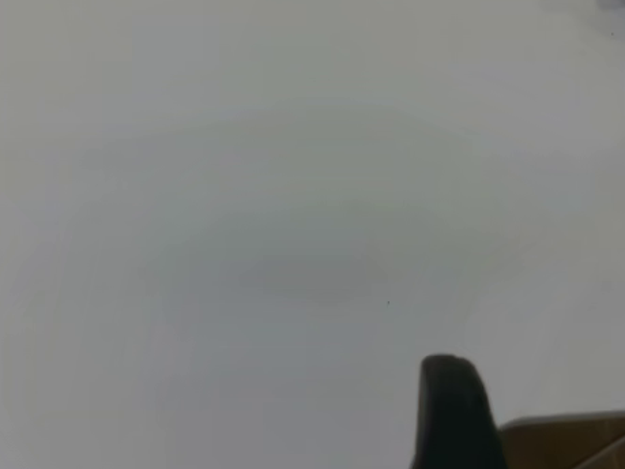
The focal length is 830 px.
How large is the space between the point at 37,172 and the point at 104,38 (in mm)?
109

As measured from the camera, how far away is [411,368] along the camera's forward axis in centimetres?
47.7

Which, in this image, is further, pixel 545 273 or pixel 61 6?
pixel 61 6

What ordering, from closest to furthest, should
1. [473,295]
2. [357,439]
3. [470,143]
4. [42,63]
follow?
1. [357,439]
2. [473,295]
3. [470,143]
4. [42,63]

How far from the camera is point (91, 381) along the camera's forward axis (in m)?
0.480

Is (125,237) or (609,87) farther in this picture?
(609,87)

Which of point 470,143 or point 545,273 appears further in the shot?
point 470,143

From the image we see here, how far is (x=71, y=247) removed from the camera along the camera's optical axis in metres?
0.515

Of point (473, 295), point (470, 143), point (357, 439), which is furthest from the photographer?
point (470, 143)

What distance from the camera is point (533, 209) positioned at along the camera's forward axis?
20.30 inches

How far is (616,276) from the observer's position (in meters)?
0.496

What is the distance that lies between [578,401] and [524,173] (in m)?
0.144

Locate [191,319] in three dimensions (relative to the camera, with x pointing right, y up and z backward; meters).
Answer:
(-0.071, -0.050, -0.493)

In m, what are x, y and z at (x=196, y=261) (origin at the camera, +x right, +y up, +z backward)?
(-0.071, -0.016, -0.508)

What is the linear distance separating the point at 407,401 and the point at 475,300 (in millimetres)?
73

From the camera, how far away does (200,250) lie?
0.511 m

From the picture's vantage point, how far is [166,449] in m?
0.463

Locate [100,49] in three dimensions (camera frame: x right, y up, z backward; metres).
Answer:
(-0.146, 0.127, -0.575)

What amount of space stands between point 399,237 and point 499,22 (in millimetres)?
178

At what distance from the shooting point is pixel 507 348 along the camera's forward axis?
0.480 metres

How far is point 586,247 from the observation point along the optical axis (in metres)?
0.504

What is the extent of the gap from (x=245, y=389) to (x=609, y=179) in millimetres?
259

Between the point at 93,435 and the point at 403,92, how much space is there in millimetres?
289
